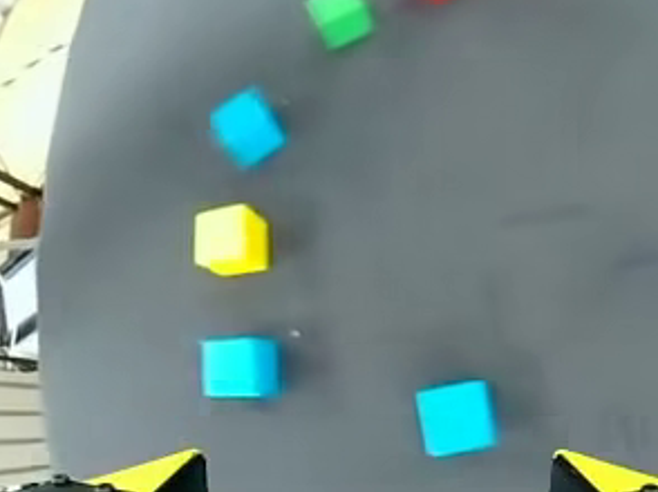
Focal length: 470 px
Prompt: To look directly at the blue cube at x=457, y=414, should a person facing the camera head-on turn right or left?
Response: Left

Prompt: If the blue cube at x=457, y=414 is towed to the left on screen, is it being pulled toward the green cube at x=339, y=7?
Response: Yes

